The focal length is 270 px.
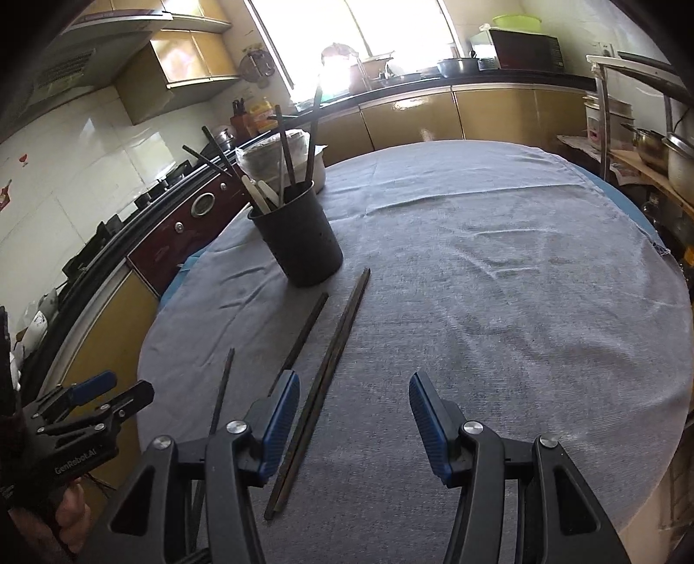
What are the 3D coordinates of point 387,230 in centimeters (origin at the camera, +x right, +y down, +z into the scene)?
(4.7, -9.9, 33.9)

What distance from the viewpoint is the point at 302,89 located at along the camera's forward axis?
1315 millimetres

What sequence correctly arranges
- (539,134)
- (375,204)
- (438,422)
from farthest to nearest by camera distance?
(539,134) → (375,204) → (438,422)

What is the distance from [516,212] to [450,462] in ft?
1.065

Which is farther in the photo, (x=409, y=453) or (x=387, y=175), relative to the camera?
(x=387, y=175)

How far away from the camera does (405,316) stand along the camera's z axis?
0.231m

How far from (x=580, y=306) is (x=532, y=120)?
4.135 feet

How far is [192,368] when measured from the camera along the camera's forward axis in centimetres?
28.2

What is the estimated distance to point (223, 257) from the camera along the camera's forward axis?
485mm

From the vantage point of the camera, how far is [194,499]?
0.160 m

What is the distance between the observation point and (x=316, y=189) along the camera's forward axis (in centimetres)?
53.7

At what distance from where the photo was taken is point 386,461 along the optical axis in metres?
0.152

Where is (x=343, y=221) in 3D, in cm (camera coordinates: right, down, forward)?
(-1.3, -13.2, 40.1)

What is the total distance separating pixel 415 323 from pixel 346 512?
15.8 centimetres

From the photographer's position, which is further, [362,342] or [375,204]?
[375,204]

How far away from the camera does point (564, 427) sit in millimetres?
117

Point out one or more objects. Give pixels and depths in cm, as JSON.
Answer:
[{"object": "single chopstick", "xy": [303, 339], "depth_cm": 25.1}]

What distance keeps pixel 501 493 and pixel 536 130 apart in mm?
1450
